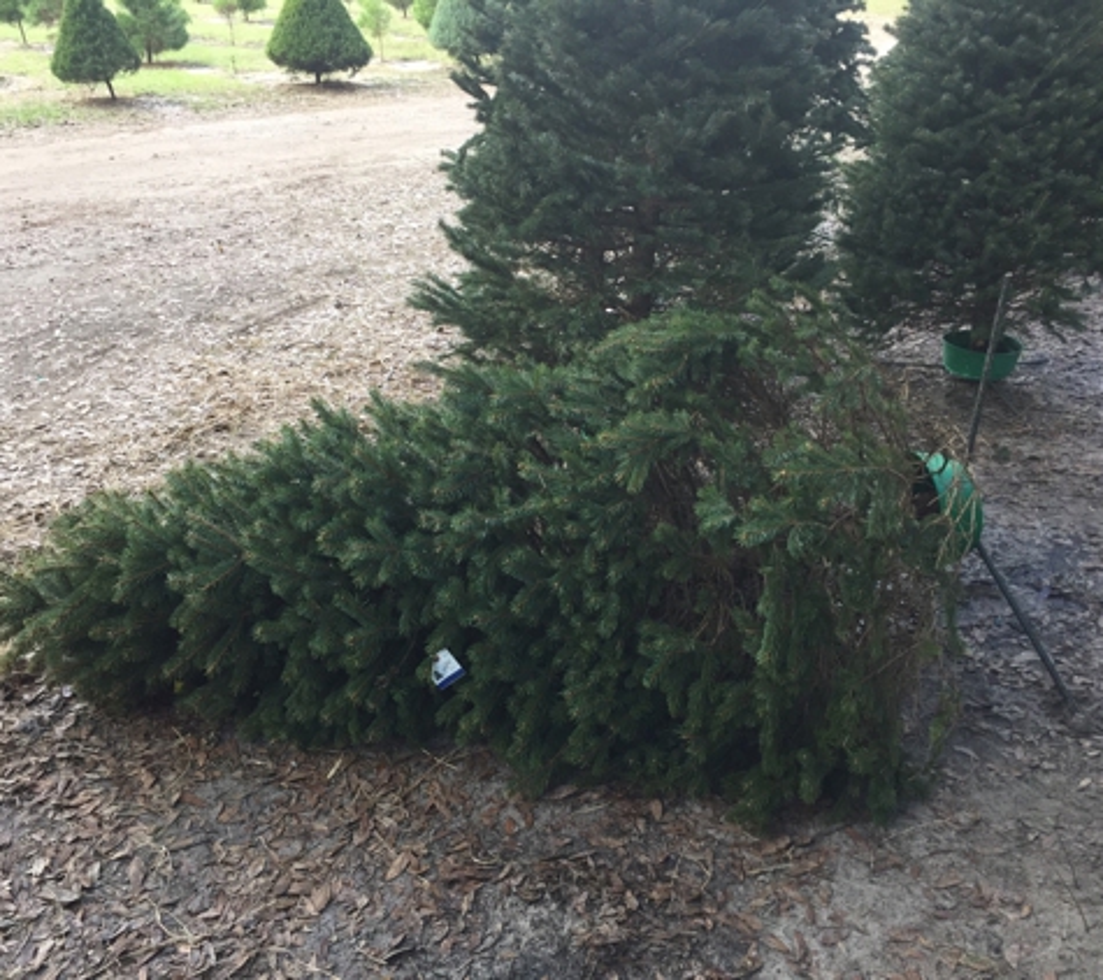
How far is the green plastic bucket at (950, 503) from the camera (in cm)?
329.9
